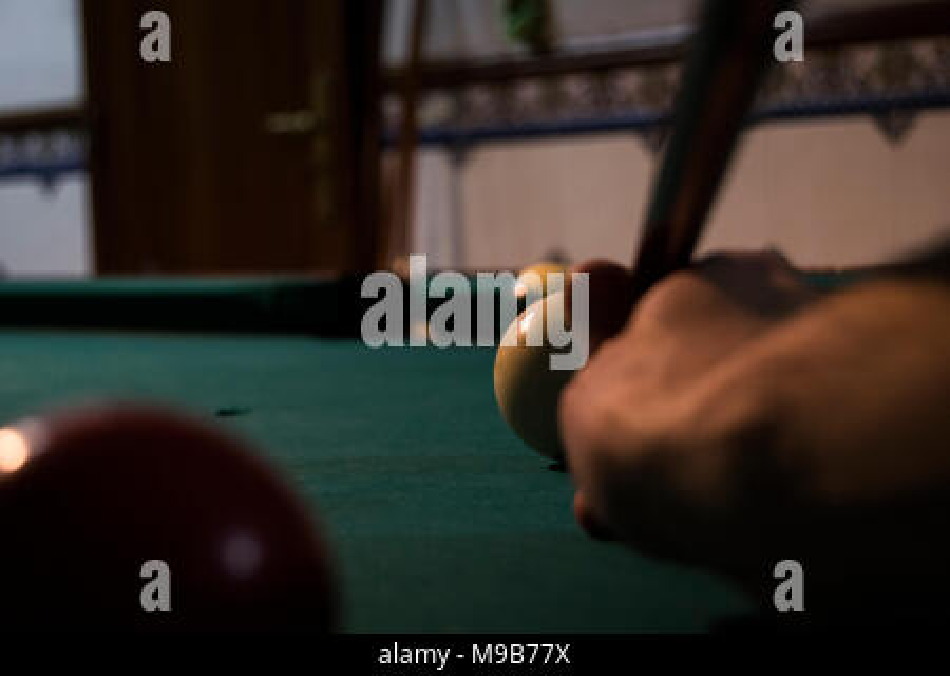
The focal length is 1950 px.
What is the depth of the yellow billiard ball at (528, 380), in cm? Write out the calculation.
Edge pixels: (520, 318), (561, 459)
True size ~ 4.4 cm
Size in the image = sqrt((561 - 520)**2 + (459 - 318)**2) = 147 px
Distance from the camera = focal length * true size / size in the image = 1950 * 4.4 / 147 = 58.4 cm
